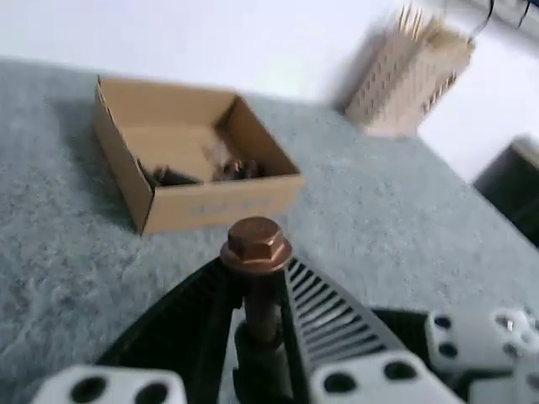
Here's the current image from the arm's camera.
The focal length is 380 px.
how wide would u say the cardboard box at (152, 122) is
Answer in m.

0.166

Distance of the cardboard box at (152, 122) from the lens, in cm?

39.1

